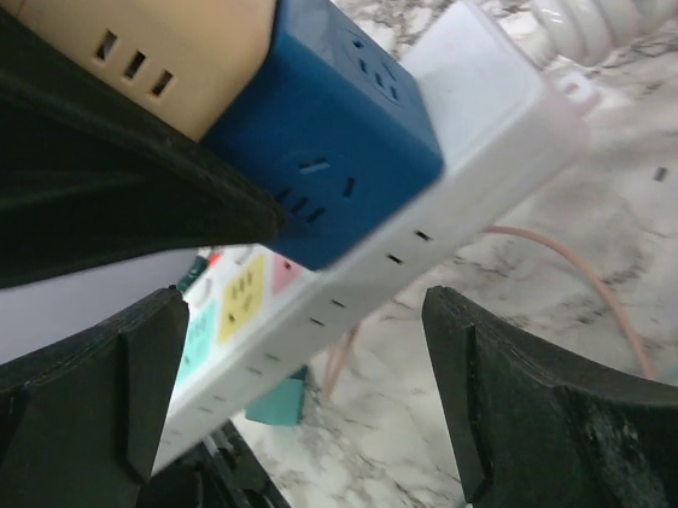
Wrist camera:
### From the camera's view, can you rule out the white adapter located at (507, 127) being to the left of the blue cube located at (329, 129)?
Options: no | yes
yes

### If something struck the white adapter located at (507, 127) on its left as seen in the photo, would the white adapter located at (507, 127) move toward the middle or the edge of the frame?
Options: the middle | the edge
the edge

